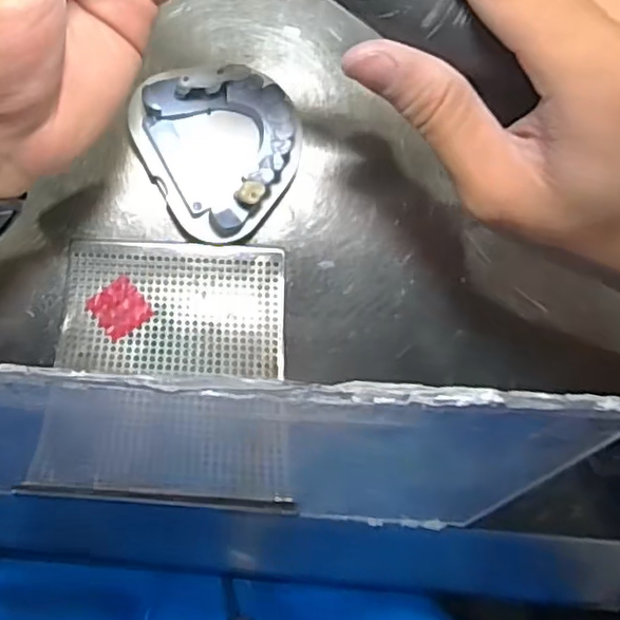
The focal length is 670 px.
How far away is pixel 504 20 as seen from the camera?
0.618 ft

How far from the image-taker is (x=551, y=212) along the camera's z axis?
21.4 cm

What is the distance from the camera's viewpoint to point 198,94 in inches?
11.05

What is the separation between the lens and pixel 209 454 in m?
0.27

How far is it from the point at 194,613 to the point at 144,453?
0.11m

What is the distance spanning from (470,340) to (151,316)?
0.14m

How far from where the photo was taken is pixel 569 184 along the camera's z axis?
0.21 m

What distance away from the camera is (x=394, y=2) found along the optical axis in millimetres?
194

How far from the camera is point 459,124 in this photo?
0.21 m

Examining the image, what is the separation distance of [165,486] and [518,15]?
0.20 meters

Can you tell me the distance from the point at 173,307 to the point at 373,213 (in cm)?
10.1

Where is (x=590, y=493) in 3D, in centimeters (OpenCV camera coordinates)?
(10.9, 7.1, 32.3)

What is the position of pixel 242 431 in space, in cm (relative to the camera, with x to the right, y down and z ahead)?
(-3.0, 4.5, 27.2)

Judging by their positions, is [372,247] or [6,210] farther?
[372,247]

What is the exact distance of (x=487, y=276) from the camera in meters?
0.33

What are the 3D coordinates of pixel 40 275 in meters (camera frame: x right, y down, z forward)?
(-0.127, -0.017, 0.293)

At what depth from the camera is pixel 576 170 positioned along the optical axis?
203mm

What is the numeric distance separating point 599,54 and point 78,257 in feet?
0.69

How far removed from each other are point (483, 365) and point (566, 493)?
0.194 feet
